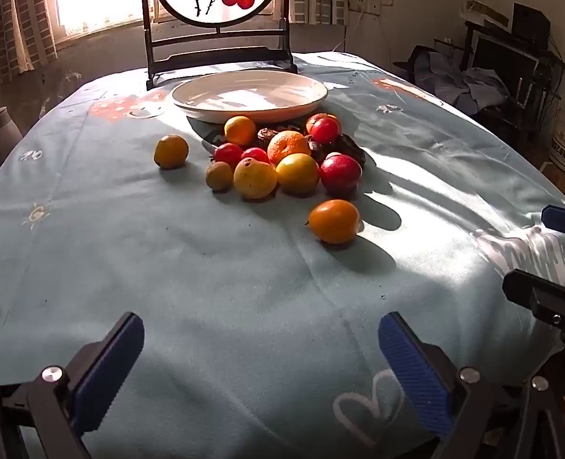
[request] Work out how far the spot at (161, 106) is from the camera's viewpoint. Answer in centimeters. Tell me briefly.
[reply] In camera coordinates, the spot at (161, 106) has a depth of 45.4cm.
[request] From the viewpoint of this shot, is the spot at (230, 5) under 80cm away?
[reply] yes
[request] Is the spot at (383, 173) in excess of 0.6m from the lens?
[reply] no
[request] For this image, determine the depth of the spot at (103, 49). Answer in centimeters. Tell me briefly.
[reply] The spot at (103, 49) lies at roughly 90.3cm from the camera.
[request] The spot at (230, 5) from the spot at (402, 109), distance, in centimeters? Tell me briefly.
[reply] The distance from the spot at (230, 5) to the spot at (402, 109) is 46.3cm.
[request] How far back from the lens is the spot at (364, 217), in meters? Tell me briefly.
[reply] Relative to the camera, the spot at (364, 217) sits at a depth of 0.255m.
